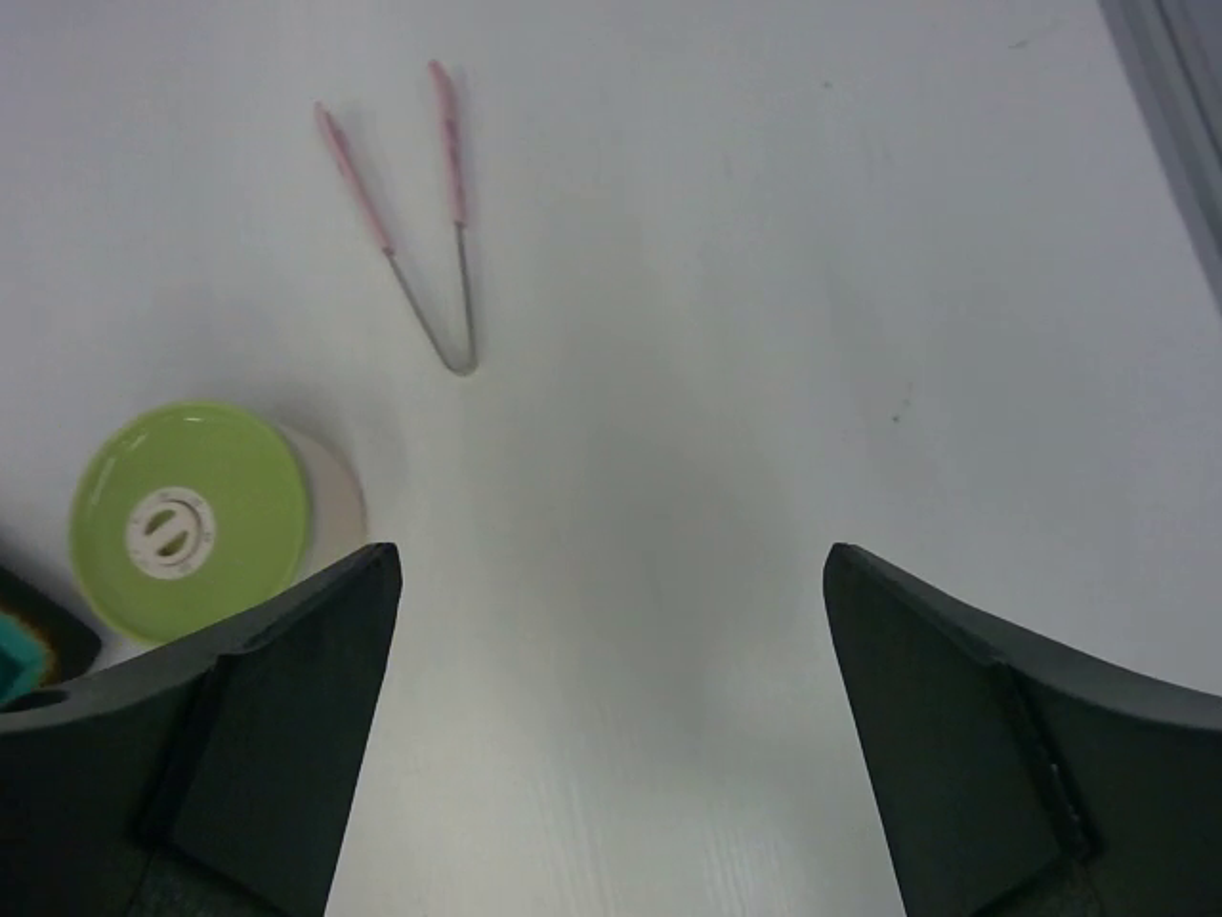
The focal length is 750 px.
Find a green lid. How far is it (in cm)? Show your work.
Position in the image: (188, 533)
Endpoints: (73, 564), (299, 467)
Size in the image = √((299 - 73)² + (564 - 467)²) = 246 px
Physical size ≈ 11.3 cm
Distance = focal length · physical size / size in the image = 750 · 11.3 / 246 = 34.5 cm
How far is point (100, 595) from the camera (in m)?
0.34
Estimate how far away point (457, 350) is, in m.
0.42
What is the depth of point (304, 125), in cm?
44.9
